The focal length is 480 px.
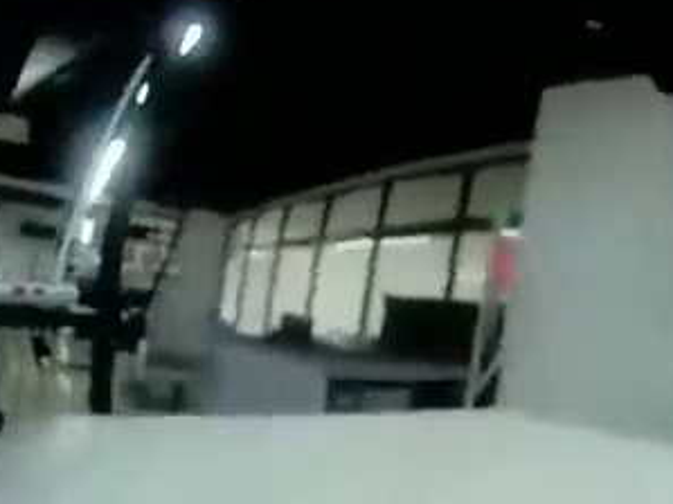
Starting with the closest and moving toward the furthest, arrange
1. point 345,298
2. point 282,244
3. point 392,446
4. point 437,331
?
point 392,446 → point 437,331 → point 345,298 → point 282,244

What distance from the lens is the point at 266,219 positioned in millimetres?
5500

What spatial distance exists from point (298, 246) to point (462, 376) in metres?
2.87

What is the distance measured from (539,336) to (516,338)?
5.47 inches

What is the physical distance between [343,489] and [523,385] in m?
2.25

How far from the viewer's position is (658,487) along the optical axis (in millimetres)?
390

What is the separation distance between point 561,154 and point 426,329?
4.828 ft

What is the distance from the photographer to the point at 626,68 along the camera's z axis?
92.57 inches

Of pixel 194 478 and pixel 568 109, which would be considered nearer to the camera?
pixel 194 478

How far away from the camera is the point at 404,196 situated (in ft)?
13.74

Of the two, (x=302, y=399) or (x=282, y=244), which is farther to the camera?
(x=282, y=244)

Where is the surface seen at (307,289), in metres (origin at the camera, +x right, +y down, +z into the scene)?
(-0.296, 0.358, 4.824)

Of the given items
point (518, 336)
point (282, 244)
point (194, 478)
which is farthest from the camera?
point (282, 244)

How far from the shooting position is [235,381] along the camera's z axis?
7.825ft

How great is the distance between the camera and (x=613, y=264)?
2111 mm

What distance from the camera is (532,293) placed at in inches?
95.93

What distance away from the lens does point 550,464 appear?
50.2 cm

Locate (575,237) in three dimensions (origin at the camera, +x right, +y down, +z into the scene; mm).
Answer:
(1250, -110, 2323)

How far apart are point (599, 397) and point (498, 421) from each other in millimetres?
1577

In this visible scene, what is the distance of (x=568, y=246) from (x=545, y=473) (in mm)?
2153

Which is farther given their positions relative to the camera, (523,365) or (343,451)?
(523,365)

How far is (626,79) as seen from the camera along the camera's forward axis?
2310mm

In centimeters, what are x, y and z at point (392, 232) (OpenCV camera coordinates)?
(48.3, -16.2, 414.7)
